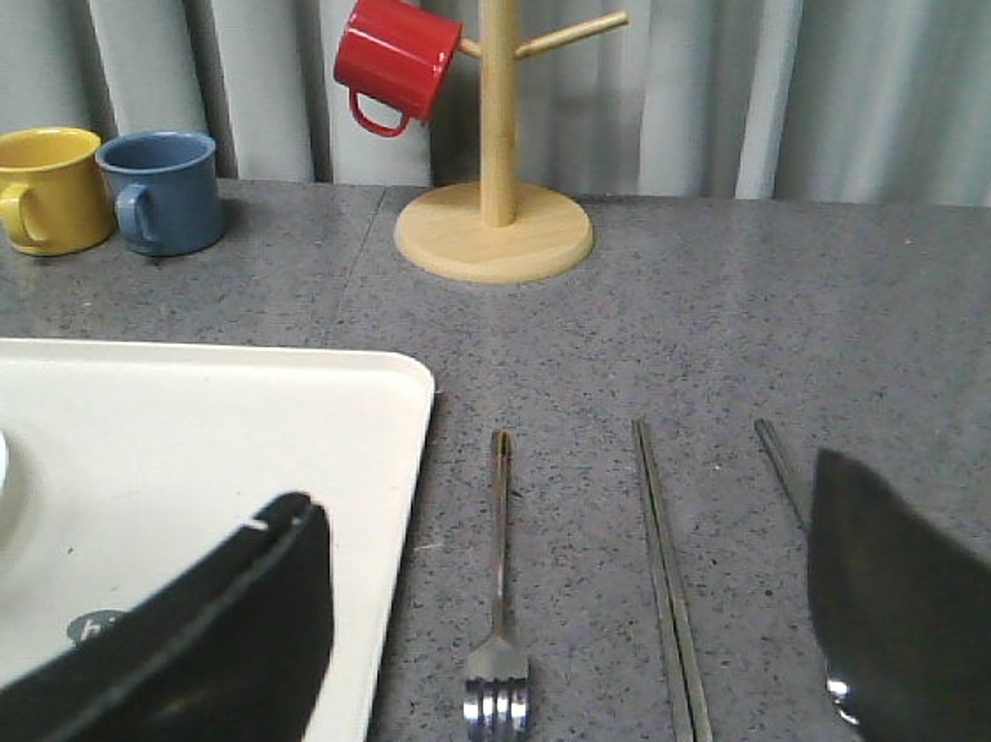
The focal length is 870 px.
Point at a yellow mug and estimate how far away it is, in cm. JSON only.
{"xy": [48, 187], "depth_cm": 58.2}
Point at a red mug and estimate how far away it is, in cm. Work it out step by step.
Position in the image: (397, 60)
Edge pixels: (338, 47), (439, 88)
Apparent size = sqrt((439 - 338)^2 + (88 - 47)^2) = 109 px
Real size ≈ 6.9 cm
Distance = focal length * real size / apparent size = 870 * 6.9 / 109 = 55.1 cm
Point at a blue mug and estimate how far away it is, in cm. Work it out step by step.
Position in the image: (170, 191)
Edge pixels: (153, 132), (170, 256)
Apparent size = sqrt((170 - 153)^2 + (256 - 132)^2) = 125 px
Real size ≈ 9.1 cm
Distance = focal length * real size / apparent size = 870 * 9.1 / 125 = 63.3 cm
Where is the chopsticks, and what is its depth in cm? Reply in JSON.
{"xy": [667, 587], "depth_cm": 38.4}
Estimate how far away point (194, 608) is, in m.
0.084
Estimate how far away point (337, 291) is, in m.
0.579
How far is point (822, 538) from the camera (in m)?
0.112
